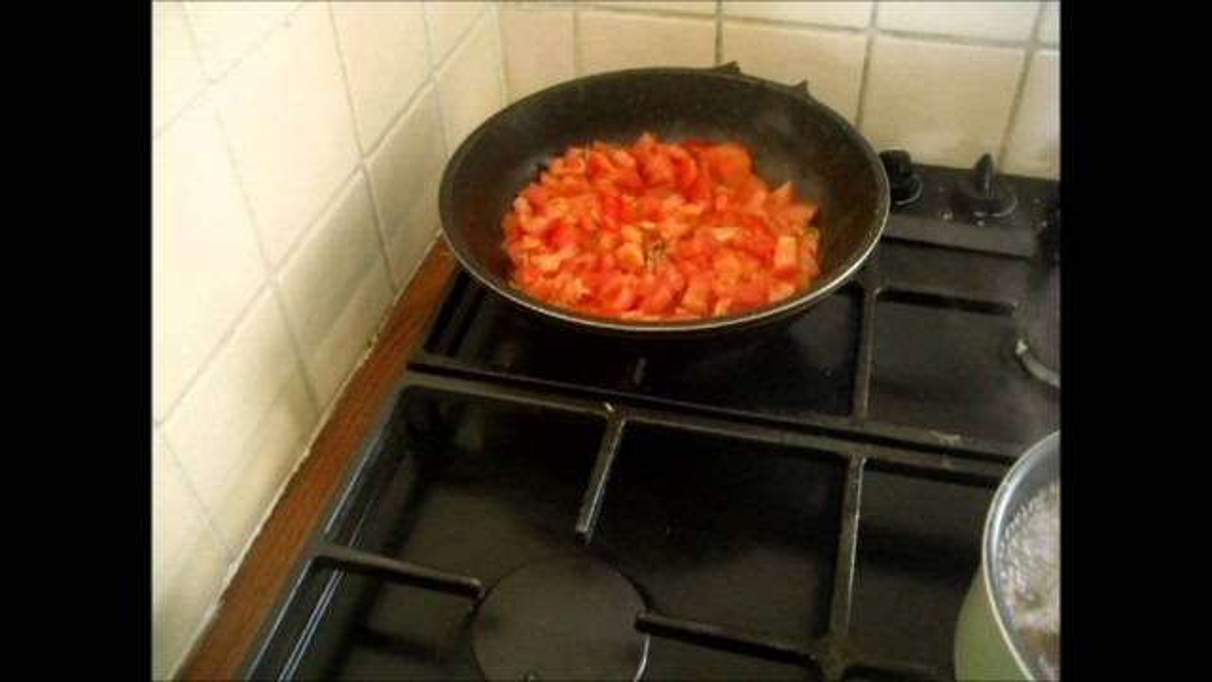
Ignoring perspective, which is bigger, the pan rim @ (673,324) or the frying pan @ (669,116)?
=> the frying pan
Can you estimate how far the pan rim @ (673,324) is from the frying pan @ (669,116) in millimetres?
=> 254 mm
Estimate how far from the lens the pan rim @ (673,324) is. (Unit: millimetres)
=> 862 mm
